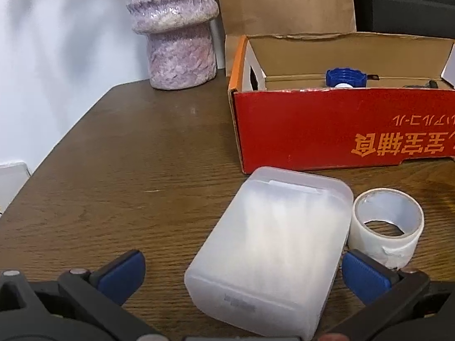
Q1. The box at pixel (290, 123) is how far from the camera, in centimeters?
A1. 21.6 cm

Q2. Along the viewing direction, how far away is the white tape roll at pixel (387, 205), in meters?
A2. 0.180 m

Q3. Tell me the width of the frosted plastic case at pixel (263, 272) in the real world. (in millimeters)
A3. 61 mm

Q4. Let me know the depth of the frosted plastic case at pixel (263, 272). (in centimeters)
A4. 12.6 cm

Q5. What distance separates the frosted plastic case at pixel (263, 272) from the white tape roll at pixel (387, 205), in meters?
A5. 0.101 m

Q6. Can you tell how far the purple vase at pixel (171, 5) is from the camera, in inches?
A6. 14.0 in

